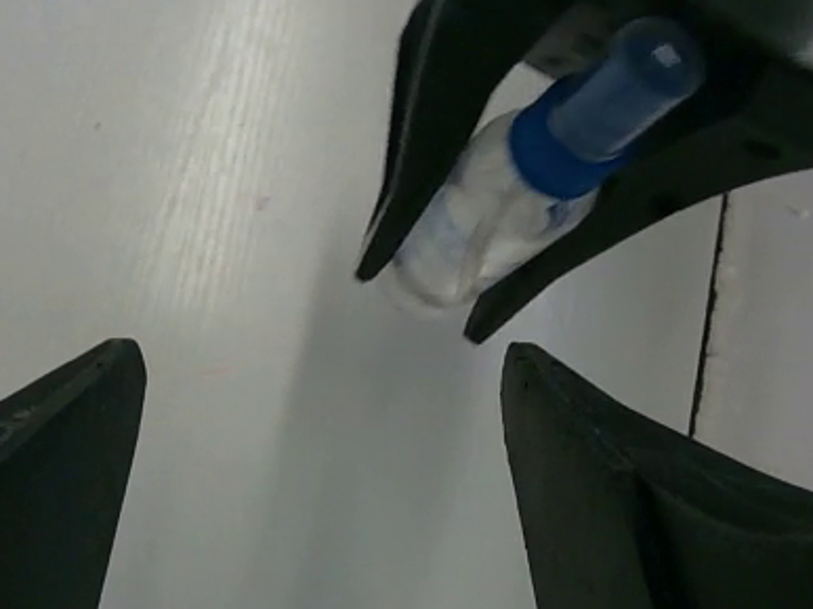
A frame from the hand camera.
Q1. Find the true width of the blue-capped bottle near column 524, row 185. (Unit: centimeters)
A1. 2.8 centimeters

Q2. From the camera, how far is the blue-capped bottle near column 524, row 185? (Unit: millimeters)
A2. 177 millimeters

